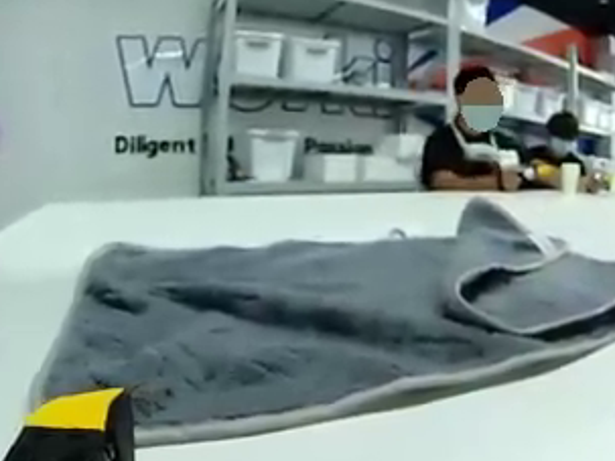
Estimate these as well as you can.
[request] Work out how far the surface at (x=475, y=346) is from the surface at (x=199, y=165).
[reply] 2.69 m
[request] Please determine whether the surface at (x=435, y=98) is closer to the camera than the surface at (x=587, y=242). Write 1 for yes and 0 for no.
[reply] 0
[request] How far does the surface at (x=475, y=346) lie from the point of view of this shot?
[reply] 0.23 m
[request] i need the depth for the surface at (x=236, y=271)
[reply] 0.37 m
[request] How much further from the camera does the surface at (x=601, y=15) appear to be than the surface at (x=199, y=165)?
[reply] 0.87 m
